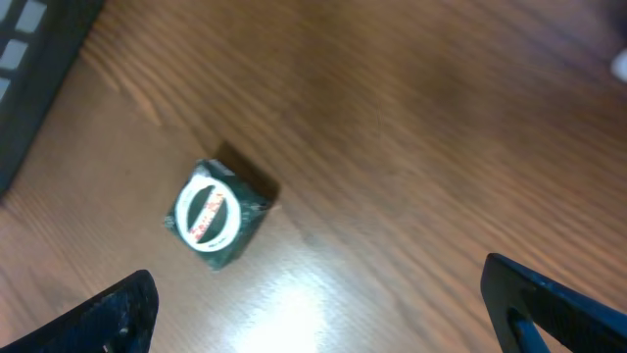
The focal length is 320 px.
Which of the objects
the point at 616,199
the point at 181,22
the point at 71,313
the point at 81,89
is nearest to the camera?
the point at 71,313

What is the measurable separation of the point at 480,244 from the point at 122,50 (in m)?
0.34

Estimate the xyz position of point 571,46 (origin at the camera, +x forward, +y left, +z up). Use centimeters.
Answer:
(19.1, -15.8, 7.8)

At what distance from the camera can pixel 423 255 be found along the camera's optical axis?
8.47 inches

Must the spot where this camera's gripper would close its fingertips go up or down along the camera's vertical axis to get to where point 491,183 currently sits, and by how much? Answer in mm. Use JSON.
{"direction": "up", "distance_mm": 29}

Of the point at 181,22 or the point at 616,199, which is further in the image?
the point at 181,22

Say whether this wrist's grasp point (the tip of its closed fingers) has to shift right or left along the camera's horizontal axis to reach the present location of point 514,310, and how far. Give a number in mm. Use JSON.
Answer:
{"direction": "right", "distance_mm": 52}

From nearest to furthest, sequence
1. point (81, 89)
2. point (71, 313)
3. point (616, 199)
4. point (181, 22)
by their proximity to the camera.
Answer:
point (71, 313), point (616, 199), point (181, 22), point (81, 89)

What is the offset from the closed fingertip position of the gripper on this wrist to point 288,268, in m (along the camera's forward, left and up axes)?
(0.150, 0.017, -0.037)

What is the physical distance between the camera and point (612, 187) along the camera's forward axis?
7.25 inches

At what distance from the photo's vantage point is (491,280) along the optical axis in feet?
0.29

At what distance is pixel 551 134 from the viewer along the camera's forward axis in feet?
0.63

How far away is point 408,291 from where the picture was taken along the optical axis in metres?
0.22

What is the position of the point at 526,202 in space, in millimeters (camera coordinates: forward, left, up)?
(197, -135, -17)

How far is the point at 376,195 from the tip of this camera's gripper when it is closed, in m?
0.14

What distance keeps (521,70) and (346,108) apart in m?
0.11

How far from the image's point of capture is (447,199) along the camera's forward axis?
0.691ft

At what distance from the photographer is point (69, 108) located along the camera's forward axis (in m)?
0.32

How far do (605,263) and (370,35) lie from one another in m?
0.20

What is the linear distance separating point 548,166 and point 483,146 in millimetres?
38

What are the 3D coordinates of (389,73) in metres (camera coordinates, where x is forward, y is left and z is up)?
(0.222, -0.055, 0.071)

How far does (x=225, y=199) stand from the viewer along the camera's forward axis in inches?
9.15

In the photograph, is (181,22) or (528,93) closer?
(528,93)

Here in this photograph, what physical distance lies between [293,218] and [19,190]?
1.035 feet

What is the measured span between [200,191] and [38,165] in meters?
0.22

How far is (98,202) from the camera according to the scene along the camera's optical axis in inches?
11.99

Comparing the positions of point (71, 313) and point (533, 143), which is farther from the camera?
point (533, 143)
